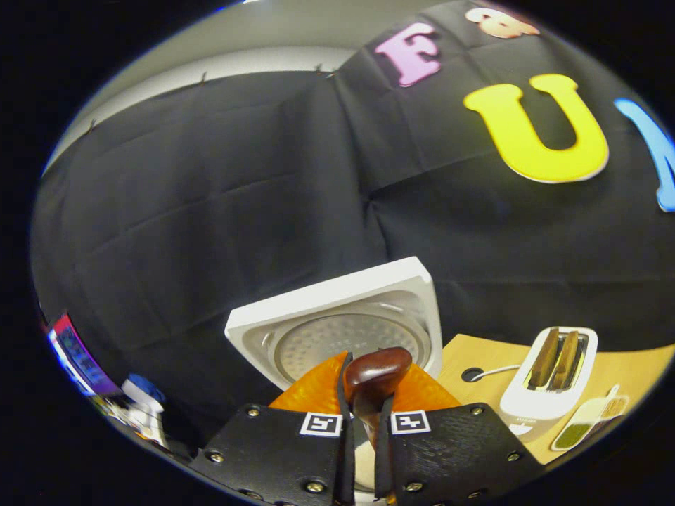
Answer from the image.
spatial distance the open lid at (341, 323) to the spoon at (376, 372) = 14.2 cm
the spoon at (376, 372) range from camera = 8.4 cm
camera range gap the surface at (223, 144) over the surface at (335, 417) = 64.3 cm
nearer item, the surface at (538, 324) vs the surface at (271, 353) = the surface at (271, 353)
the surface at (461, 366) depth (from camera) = 44.0 cm
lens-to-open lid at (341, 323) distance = 22.3 cm
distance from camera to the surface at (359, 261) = 79.5 cm
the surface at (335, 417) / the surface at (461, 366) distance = 54.9 cm
